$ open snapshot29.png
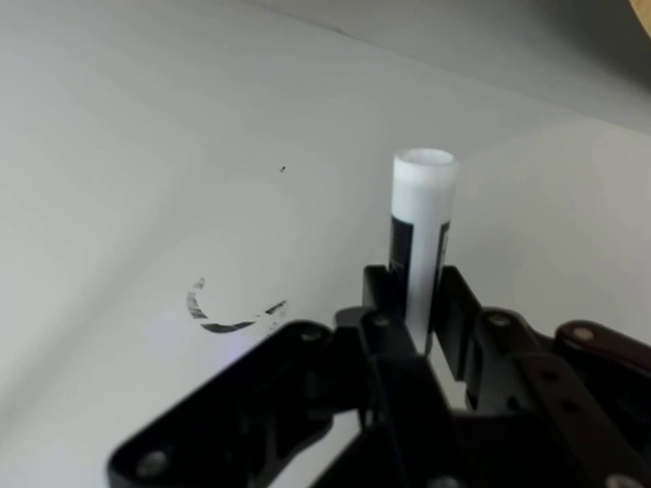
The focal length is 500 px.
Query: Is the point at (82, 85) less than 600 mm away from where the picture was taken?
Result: Yes.
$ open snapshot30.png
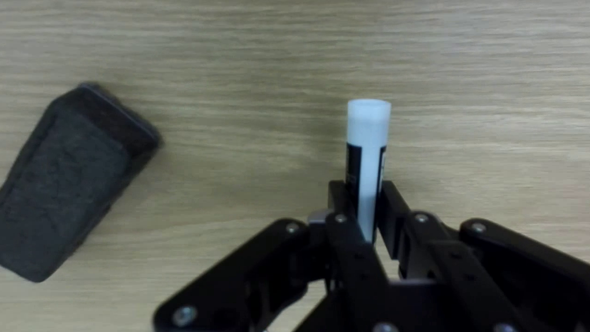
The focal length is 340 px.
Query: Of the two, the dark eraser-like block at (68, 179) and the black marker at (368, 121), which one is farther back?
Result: Looks like the dark eraser-like block.
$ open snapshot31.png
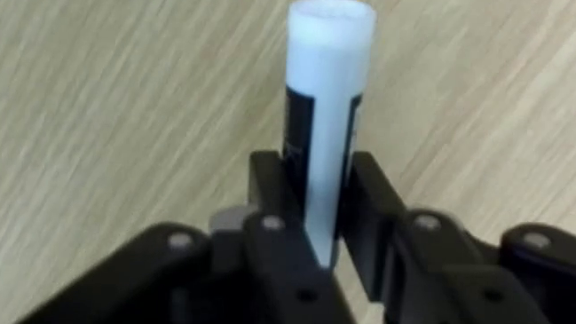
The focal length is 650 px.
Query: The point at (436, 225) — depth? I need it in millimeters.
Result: I'd say 132 mm.
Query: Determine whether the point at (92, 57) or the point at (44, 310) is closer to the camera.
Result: It looks like the point at (44, 310) is nearer.
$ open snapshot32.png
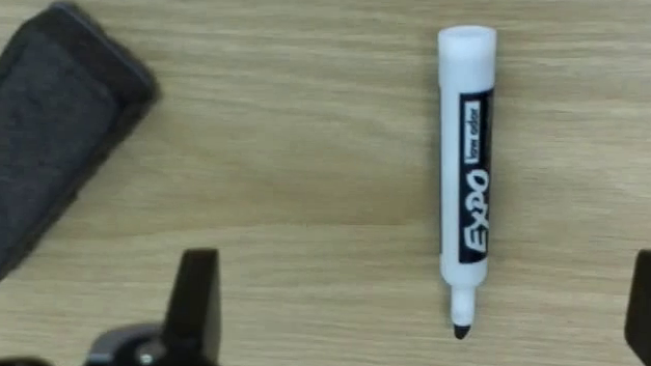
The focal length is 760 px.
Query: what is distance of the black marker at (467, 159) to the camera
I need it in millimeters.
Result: Estimated at 256 mm.
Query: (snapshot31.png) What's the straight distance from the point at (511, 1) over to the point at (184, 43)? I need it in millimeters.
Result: Approximately 109 mm.
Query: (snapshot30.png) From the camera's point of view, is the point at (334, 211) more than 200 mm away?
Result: No.
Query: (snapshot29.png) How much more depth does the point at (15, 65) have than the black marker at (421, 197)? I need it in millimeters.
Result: 209 mm behind.
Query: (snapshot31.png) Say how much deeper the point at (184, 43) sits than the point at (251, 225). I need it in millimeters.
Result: Estimated 85 mm.
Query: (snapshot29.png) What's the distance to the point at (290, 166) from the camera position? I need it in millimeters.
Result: Close to 337 mm.
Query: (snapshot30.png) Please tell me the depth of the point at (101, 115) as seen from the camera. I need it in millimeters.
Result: About 175 mm from the camera.
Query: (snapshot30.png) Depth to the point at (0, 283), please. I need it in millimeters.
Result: Roughly 260 mm from the viewpoint.
